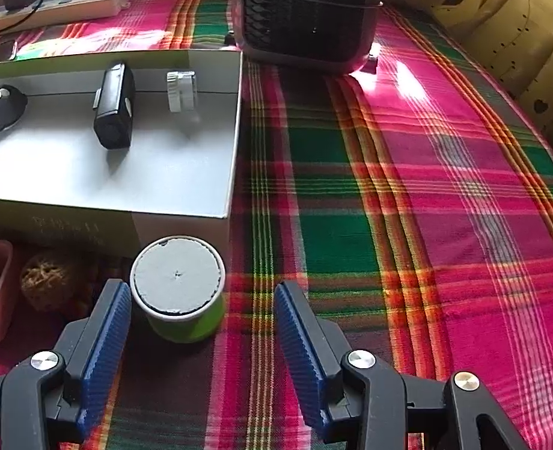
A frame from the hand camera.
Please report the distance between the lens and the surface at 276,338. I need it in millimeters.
roughly 149 millimeters
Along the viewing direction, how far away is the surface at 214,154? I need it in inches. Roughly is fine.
roughly 8 inches
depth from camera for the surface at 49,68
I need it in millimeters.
roughly 223 millimeters
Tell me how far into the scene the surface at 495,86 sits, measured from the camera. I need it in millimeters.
roughly 332 millimeters
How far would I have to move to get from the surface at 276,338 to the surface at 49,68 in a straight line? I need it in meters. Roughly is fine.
roughly 0.25 meters
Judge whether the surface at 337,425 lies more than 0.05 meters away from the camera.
yes
